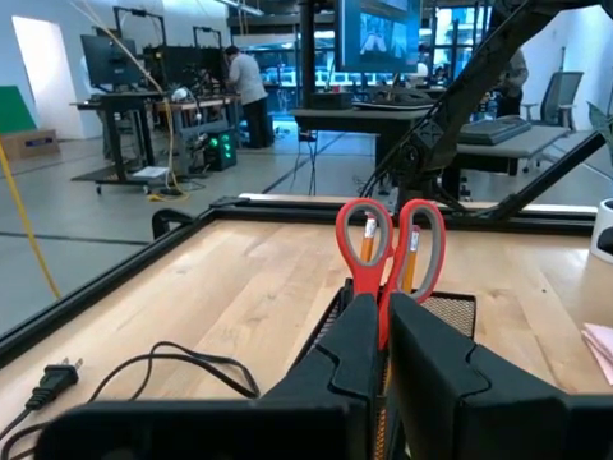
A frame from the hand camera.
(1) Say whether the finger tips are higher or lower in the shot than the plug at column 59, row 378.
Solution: Higher.
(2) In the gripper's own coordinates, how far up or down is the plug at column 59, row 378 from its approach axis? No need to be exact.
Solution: 18 cm down.
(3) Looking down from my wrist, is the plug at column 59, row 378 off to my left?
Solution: Yes.
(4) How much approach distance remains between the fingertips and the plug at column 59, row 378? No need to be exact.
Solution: 19 cm.
